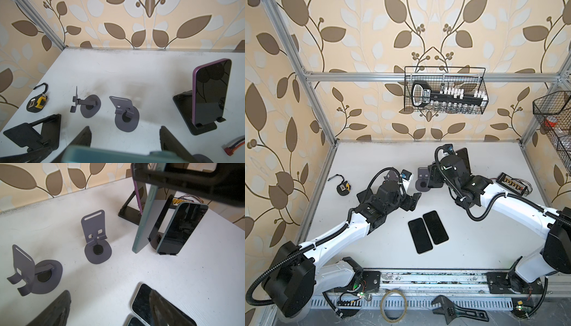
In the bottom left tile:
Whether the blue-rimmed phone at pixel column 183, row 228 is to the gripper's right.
Yep

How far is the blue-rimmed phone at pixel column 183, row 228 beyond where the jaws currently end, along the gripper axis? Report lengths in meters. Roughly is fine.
0.17

